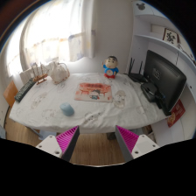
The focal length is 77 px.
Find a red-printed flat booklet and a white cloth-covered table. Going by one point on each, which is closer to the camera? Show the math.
Red-printed flat booklet: at (94, 91), depth ≈ 57.4 cm
White cloth-covered table: at (52, 112), depth ≈ 41.0 cm
Depths: 41.0 < 57.4
Closer to the camera: white cloth-covered table
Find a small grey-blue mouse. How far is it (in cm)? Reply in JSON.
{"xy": [67, 110], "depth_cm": 40.0}
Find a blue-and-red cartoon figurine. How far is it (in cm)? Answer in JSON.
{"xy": [110, 66], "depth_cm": 62.0}
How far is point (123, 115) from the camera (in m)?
0.436
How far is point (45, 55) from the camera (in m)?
0.646
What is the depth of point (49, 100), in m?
0.476
